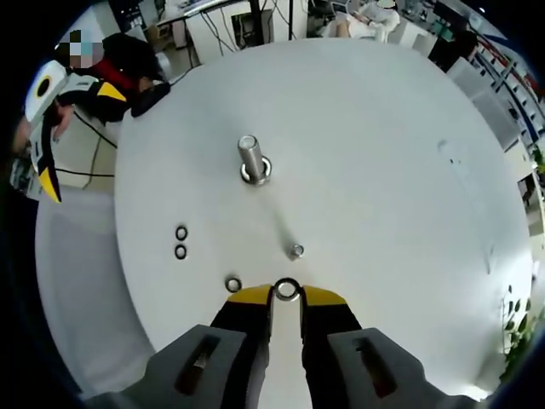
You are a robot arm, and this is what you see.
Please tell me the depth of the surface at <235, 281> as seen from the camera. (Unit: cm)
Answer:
The surface at <235, 281> is at a depth of 18.3 cm.
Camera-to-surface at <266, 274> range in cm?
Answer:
From where the picture was taken, the surface at <266, 274> is about 18.5 cm away.
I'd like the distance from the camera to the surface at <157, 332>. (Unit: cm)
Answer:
The surface at <157, 332> appears at a camera distance of 16.2 cm.
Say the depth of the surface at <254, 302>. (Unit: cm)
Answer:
Along the camera's viewing axis, the surface at <254, 302> is 8.0 cm out.
